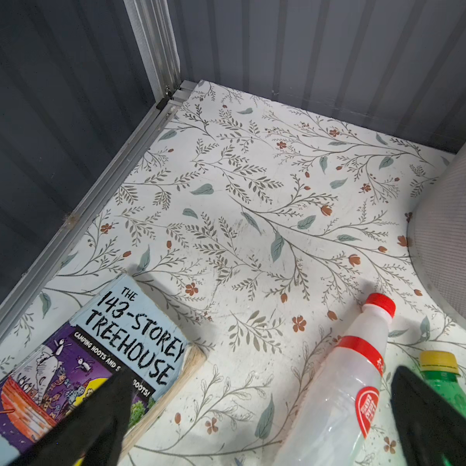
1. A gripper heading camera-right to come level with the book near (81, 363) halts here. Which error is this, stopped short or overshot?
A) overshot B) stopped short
A
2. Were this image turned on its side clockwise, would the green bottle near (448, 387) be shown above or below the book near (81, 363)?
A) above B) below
B
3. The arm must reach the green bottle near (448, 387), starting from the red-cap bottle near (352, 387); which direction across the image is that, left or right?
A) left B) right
B
